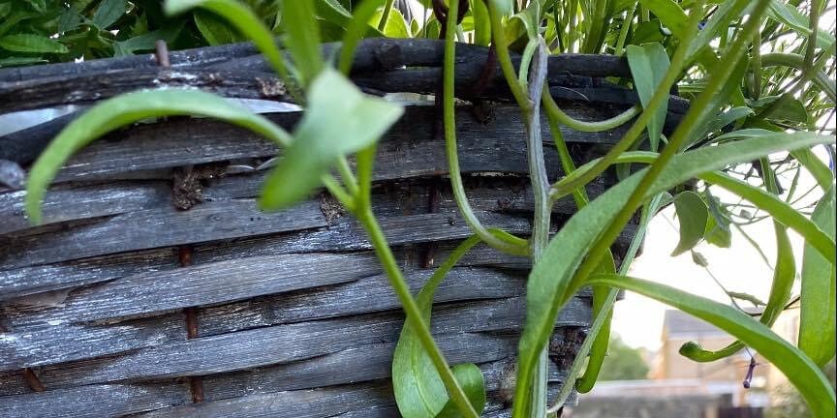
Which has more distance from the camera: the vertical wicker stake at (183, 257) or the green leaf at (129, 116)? vertical wicker stake
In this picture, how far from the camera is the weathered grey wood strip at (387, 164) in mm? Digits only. 501
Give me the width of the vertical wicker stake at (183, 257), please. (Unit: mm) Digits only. 5
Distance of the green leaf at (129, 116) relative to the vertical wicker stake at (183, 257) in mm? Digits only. 118
